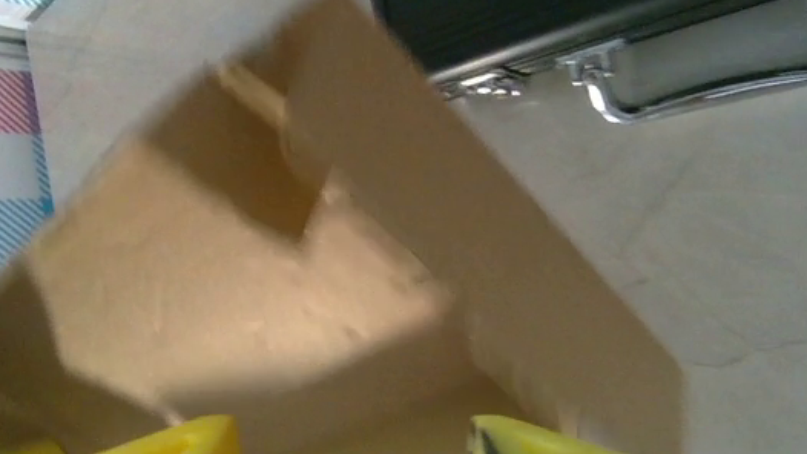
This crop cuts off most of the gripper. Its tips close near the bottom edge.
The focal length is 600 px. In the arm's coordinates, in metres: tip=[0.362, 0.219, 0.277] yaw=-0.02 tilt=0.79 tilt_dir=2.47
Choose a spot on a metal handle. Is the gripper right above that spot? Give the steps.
Metal handle: pixel (721, 94)
Going straight down, the gripper lands at: (520, 365)
Error right in the picture ≈ 0.017 m
Error up in the picture ≈ 0.089 m
Picture right, in the arm's axes = (cos(yaw), sin(yaw)) = (cos(-0.02), sin(-0.02)) = (1.000, -0.020)
Picture up, in the arm's axes = (-sin(yaw), cos(yaw)) = (0.020, 1.000)
Move = error right * picture right + error up * picture up = 0.017 * (1.000, -0.020) + 0.089 * (0.020, 1.000) = (0.019, 0.089) m
New position = tip + move = (0.362, 0.219) + (0.019, 0.089) = (0.381, 0.308) m
Distance to move = sqrt(0.019^2 + 0.089^2) = 0.091 m
Lined up (within 0.02 m)? 0.091 >= 0.02, so no
